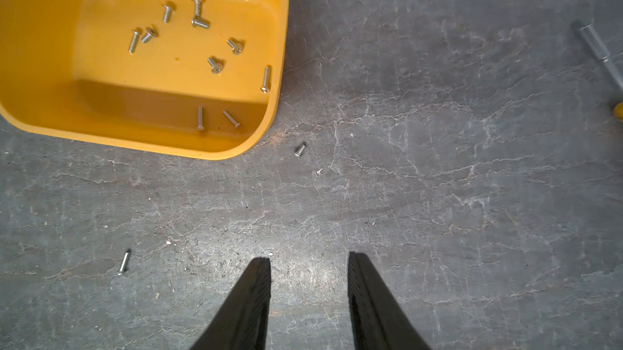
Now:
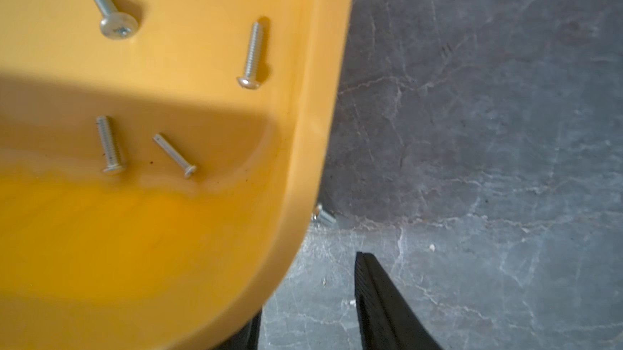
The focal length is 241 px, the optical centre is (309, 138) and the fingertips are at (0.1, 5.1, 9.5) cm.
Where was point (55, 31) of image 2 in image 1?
[188, 72]
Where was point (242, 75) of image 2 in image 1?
[262, 86]
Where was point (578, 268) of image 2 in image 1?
[430, 136]
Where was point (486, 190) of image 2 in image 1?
[370, 101]
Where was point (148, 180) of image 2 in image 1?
[215, 134]
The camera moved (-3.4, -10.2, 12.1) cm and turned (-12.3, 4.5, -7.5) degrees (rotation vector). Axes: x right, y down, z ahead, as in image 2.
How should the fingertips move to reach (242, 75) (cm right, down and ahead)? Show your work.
Match in image 1: (262, 86)
Lens distortion: small, but non-square pixels can throw off triangulation
Estimated depth ~ 9.8 cm
Right of the camera ~ -2.7 cm
Down from the camera ~ -2.4 cm
Offset = (right, down, depth) - fingertips = (-2.7, -2.4, 9.8) - (0.1, 5.1, 9.5) = (-2.8, -7.5, 0.3) cm
Between the fingers? no
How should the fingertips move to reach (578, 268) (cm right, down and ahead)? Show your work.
Match in image 1: (430, 136)
Lens distortion: small
Corrected for the turn = (430, 136) rotated by (12.3, -4.5, 7.5) degrees = (412, 99)
Parallax in y = 99 - 268 = -169 px
Pixels from centre = 99 - 138 = -39 px
Depth = (focal length * move down - pixels from centre * move ahead) / parallax = (241 * (-10.2) - (-39) * 12.1) / (-169) = (-2458.2 - (-471.9)) / (-169) = -1986.3 / (-169) = 11.8 cm
Right of the camera ~ 13.2 cm
Down from the camera ~ 6.0 cm
Offset = (right, down, depth) - fingertips = (13.2, 6.0, 11.8) - (0.1, 5.1, 9.5) = (13.1, 0.9, 2.3) cm
Between the fingers? no
